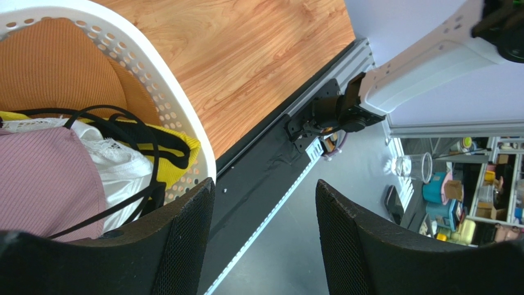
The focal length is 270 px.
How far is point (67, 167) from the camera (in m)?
0.188
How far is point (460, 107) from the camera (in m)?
0.665
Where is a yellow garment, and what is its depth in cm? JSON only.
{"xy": [170, 172], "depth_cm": 26.8}
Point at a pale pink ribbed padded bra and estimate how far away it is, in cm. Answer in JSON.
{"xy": [51, 189], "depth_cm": 18.1}
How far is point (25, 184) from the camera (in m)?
0.171
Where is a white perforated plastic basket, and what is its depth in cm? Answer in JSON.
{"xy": [119, 39], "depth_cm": 24.6}
